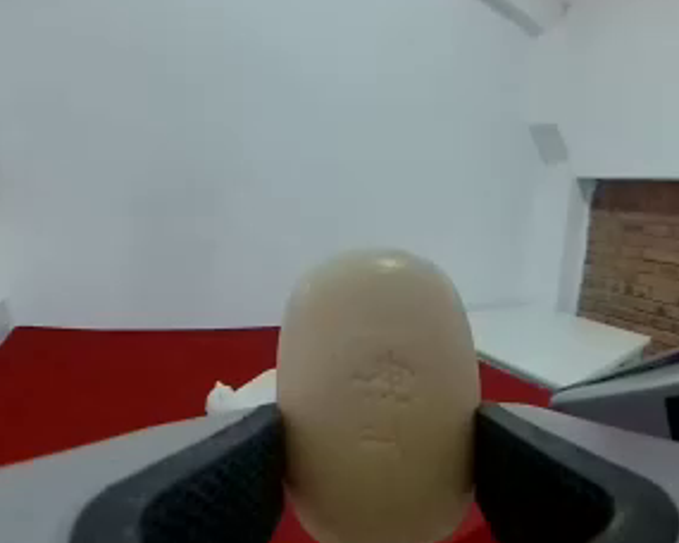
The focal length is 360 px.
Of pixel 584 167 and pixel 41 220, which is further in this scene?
pixel 584 167

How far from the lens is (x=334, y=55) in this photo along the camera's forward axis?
1003 mm

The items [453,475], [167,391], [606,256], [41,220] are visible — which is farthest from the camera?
[606,256]

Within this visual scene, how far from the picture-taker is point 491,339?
1.179 m

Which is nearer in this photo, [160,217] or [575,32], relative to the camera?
[160,217]

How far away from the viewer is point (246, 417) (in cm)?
8.6

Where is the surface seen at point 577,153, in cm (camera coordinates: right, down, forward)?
(119.4, -58.0, 151.6)

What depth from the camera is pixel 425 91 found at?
1201mm

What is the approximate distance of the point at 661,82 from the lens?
44.27 inches

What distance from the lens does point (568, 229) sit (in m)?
1.625

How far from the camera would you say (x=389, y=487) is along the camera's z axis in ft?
0.271

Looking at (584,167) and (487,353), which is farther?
(584,167)

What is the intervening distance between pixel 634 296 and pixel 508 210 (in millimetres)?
817

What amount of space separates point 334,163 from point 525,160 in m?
1.085

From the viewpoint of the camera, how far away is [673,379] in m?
0.106

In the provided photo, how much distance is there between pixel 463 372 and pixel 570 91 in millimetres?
1950

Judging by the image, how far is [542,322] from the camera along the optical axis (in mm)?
1423

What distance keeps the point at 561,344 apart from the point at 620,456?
1.341 meters

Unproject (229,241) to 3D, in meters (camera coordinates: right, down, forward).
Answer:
(-0.304, -0.080, 0.982)

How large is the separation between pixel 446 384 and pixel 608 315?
2.088 metres

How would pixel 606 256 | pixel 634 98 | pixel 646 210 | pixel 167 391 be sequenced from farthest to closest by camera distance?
1. pixel 606 256
2. pixel 646 210
3. pixel 634 98
4. pixel 167 391

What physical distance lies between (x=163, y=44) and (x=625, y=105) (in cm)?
188.9

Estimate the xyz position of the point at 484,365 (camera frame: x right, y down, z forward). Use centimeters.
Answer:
(40.0, 27.0, 94.7)
